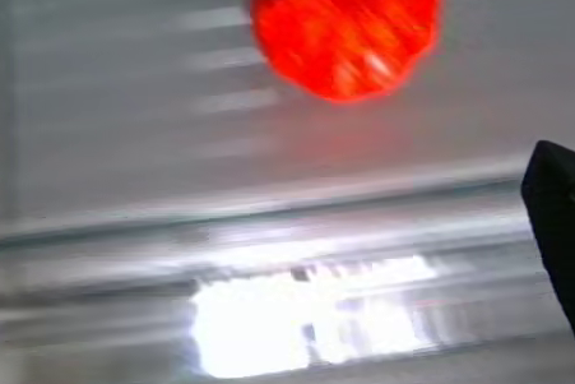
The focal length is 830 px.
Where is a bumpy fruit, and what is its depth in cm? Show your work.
Position in the image: (346, 1)
Edges: (250, 5), (441, 5)
Apparent span = 441 - 250 = 191 px
True span: about 8.4 cm
Distance from the camera = focal length * true span / apparent span = 830 * 8.4 / 191 = 36.5 cm
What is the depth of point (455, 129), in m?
0.39
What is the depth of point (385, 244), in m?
0.39
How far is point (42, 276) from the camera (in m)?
0.39
